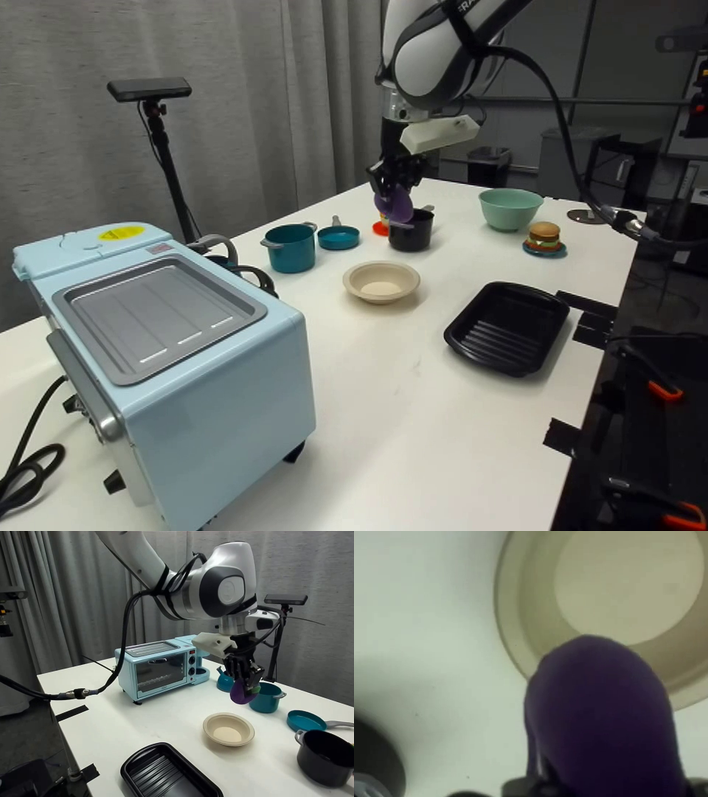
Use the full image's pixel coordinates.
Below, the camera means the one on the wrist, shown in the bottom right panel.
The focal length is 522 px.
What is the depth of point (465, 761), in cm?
39.1
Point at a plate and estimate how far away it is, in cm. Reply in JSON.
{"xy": [628, 574], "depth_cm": 31.4}
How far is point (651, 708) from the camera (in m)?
0.145
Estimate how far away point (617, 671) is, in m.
0.149
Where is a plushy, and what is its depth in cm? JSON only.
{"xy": [599, 709], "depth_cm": 14.3}
